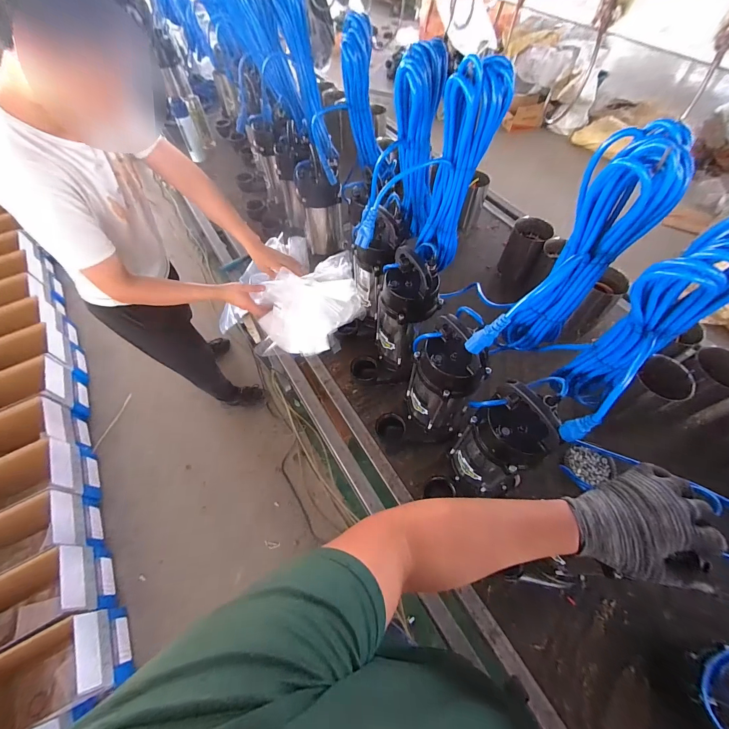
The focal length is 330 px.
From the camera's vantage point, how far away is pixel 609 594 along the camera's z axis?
27.59 inches

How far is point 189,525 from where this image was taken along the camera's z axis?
4.900ft

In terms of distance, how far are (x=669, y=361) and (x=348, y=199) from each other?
877mm

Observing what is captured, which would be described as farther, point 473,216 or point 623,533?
point 473,216

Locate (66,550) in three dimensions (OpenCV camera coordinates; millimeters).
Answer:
(-1081, 673, 1204)

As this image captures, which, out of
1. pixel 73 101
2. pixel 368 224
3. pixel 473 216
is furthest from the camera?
pixel 473 216

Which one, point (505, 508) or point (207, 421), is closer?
point (505, 508)

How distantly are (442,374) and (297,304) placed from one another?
21.00 inches

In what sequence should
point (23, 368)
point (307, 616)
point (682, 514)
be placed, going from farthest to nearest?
point (23, 368), point (682, 514), point (307, 616)

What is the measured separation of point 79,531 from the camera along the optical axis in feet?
4.305

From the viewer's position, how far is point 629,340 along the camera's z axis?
41.5 centimetres

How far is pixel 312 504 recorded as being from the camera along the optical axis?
1542mm

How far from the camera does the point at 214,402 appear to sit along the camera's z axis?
175.2cm

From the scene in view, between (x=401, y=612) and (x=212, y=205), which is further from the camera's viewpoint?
(x=401, y=612)

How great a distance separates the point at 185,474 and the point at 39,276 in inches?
63.35

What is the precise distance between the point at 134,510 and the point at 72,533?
0.821 feet

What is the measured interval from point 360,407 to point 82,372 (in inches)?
68.57

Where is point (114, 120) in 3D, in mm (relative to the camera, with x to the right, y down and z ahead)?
(-660, -643, 876)

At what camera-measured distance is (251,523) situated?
1.486 meters

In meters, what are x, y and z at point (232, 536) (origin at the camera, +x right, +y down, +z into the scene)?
(-0.582, 0.758, 1.469)

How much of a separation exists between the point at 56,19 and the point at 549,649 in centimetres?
153.8

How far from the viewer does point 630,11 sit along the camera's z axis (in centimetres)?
31.7

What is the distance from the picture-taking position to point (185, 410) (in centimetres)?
175.6
